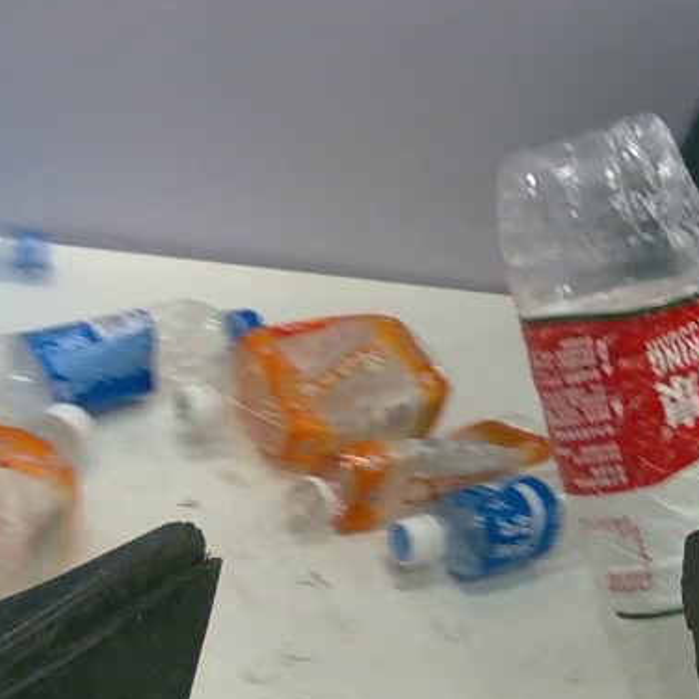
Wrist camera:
If the image's left-right axis were kept as is, which side of the orange bottle @ 339,376 would the blue bottle @ 493,525 be on: left or right?
Options: left | right
right
Would a hand coming straight in from the left edge of the frame pass the blue bottle @ 493,525's horizontal position before reaching the orange bottle @ 339,376's?
Options: yes | no
no
In a y-up frame laid over the photo, is the y component of the offset vector from the blue bottle @ 493,525 toward the orange bottle @ 339,376 negative or positive?
Options: negative | positive
positive
